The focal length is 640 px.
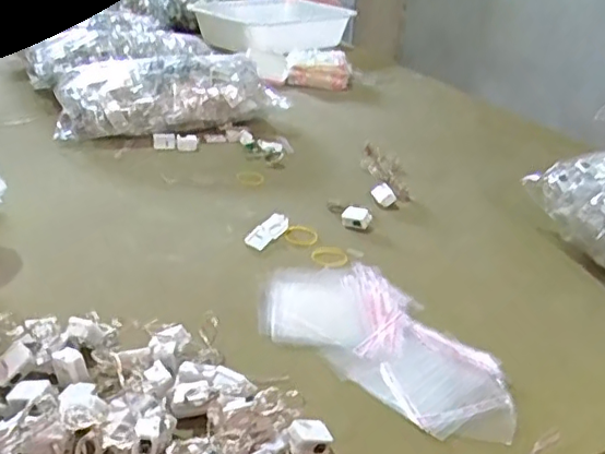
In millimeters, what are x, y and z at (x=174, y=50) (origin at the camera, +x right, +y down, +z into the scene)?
(-200, -275, 1002)

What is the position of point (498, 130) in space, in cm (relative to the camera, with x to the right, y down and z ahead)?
(29.4, -14.5, 96.2)

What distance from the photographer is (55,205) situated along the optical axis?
2.237 feet

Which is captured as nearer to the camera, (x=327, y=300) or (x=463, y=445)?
(x=463, y=445)

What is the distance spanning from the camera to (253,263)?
0.594 meters

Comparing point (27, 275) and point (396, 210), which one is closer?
point (27, 275)

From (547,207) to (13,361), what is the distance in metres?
0.515

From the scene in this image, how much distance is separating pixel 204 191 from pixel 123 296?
0.765 ft

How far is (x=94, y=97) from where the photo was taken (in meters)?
0.832

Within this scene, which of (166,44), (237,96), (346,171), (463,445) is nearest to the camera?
(463,445)

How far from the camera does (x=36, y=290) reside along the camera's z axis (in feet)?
1.742

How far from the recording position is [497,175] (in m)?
0.818

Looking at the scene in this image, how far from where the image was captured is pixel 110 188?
719 millimetres

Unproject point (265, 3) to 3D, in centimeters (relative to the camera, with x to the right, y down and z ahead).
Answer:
(-9.0, -55.0, 158.0)

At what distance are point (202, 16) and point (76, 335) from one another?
3.623 feet

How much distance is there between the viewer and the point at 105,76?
0.854m

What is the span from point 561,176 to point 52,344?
1.631 feet

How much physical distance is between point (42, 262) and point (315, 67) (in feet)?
2.340

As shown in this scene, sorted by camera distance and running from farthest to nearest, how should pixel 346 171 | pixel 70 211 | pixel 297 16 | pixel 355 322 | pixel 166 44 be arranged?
pixel 297 16
pixel 166 44
pixel 346 171
pixel 70 211
pixel 355 322

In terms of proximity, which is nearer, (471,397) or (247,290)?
(471,397)

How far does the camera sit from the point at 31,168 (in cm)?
78.5

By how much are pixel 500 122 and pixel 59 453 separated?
0.828 meters

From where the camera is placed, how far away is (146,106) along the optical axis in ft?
2.783
